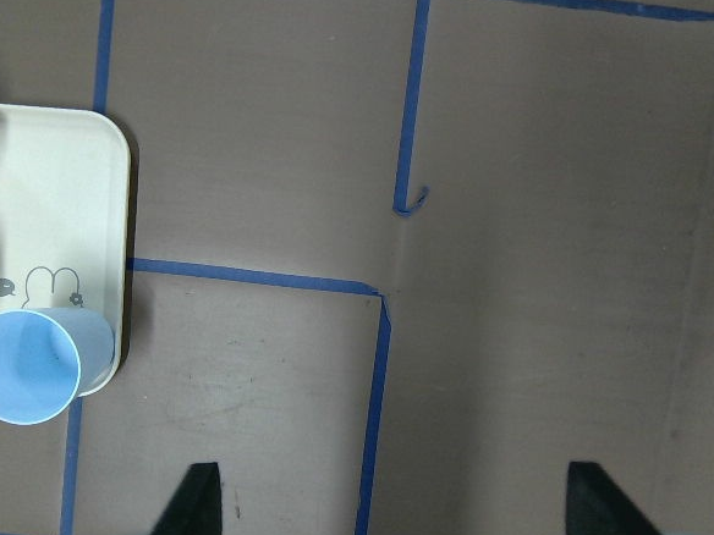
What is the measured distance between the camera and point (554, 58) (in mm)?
442

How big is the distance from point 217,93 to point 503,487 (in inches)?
15.43

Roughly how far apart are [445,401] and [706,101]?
12.36 inches

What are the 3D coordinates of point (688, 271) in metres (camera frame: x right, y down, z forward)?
(0.267, 0.003, 0.456)

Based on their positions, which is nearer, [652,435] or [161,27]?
[161,27]

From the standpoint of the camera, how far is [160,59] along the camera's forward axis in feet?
1.437

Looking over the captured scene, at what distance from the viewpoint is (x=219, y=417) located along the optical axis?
0.459 m

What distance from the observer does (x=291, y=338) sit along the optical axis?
455mm

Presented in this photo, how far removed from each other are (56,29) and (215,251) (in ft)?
0.683

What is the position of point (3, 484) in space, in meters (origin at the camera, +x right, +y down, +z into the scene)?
(-0.290, 0.178, 0.461)

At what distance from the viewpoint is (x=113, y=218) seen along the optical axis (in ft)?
1.457

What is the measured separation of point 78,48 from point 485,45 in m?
0.314

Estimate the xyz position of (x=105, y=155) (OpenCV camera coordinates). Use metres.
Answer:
(-0.195, -0.087, 0.440)

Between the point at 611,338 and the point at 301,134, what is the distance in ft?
0.976

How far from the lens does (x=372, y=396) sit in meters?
0.459

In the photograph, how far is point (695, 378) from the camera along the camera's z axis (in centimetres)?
46.2

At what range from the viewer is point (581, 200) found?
0.450 meters

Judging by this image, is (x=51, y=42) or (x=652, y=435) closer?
(x=51, y=42)

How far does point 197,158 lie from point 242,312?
0.126 meters

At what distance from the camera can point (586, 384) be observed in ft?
1.512
